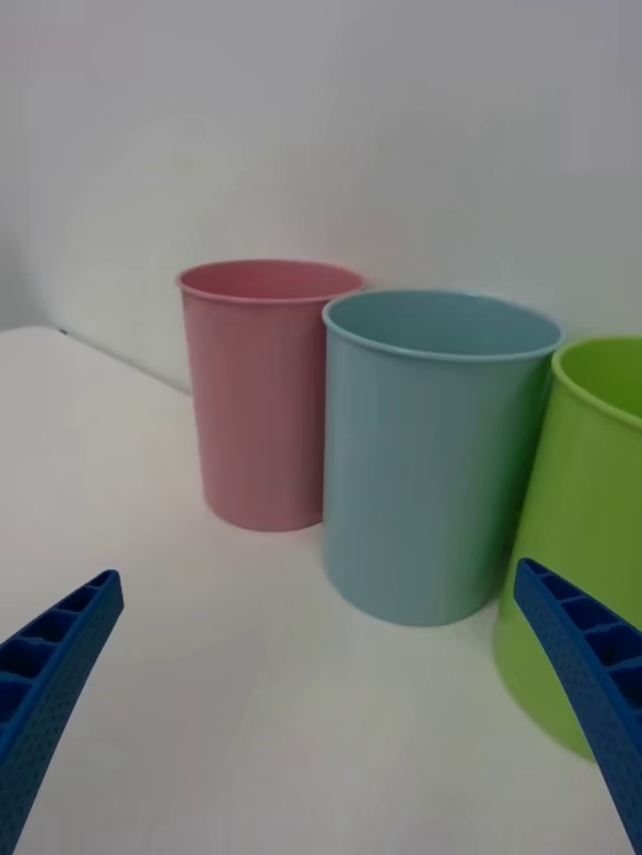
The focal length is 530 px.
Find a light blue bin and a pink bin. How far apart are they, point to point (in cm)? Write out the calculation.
Light blue bin: pixel (431, 432), depth ≈ 32.1 cm
Pink bin: pixel (257, 352), depth ≈ 40.9 cm
Gap in the image plane ≈ 13.1 cm
Depth gap = 40.9 − 32.1 = 8.8 cm
Straight-line distance = √(gap in the image plane² + depth gap²) = √(13.1² + 8.8²) = 15.8 cm
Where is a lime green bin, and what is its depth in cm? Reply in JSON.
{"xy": [582, 505], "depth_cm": 27.0}
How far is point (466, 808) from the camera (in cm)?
29.2
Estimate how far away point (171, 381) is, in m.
0.778
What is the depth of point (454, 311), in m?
0.428
